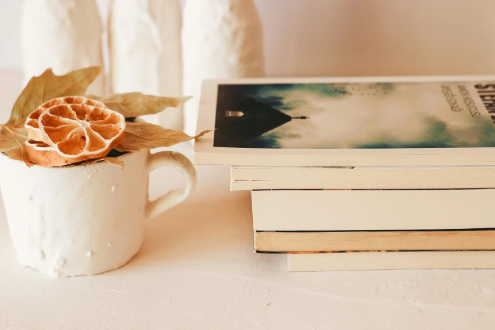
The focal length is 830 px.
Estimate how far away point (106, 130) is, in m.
0.459
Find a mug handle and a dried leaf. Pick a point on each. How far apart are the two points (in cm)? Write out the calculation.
Mug handle: at (174, 194), depth ≈ 51.2 cm
Dried leaf: at (139, 103), depth ≈ 51.2 cm
Offset in the image plane ≈ 6.0 cm
Depth offset = 51.2 − 51.2 = 0.0 cm
Total distance = √(offset in the image plane² + depth offset²) = √(6.0² + 0.0²) = 6.0 cm
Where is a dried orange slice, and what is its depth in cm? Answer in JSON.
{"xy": [81, 129], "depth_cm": 45.3}
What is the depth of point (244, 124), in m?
0.503
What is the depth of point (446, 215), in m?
0.476
